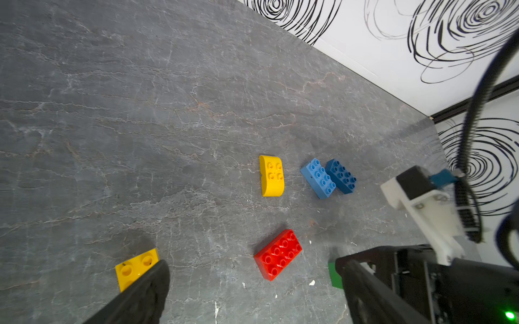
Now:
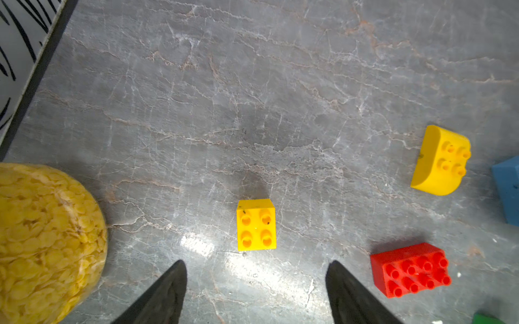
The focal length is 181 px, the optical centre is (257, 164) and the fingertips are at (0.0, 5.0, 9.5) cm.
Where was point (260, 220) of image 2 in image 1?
[142, 264]
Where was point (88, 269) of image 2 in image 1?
out of view
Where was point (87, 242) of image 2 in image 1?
out of view
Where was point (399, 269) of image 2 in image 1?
[270, 254]
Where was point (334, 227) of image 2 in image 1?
[220, 247]
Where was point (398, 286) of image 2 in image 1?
[273, 267]
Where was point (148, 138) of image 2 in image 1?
out of view
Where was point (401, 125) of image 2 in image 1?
[244, 159]
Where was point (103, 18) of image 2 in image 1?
out of view
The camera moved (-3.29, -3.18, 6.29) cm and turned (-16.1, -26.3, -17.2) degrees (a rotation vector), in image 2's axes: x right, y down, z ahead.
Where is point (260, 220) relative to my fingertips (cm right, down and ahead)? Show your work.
Match in image 1: (142, 264)
Lens distortion: small
With the camera's turn undone = (142, 264) rotated by (16.1, 26.3, 17.2) degrees = (230, 177)
Parallax in y = 177 - 220 = -43 px
Pixels from centre = 177 - 164 = 13 px
Depth = (focal length * move down - pixels from centre * move ahead) / parallax = (181 * (-3.18) - 13 * 6.29) / (-43) = (-575.58 - 81.77) / (-43) = -657.35 / (-43) = 15.3 cm
Right of the camera: about 0.3 cm
Down from the camera: about 4.5 cm
From the fingertips = (right, down, depth) - fingertips = (0.3, 4.5, 15.3) - (0.0, 5.0, 9.5) = (0.3, -0.5, 5.8) cm
Is that point where the fingertips would close? no
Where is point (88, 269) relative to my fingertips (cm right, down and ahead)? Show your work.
Match in image 1: out of view, so can't triangulate
Depth by eye: about 15.0 cm
Right of the camera: about -14.0 cm
Down from the camera: about 8.2 cm
From the fingertips = (right, down, depth) - fingertips = (-14.0, 8.2, 15.0) - (0.0, 5.0, 9.5) = (-14.0, 3.2, 5.5) cm
Is that point where the fingertips would close? no
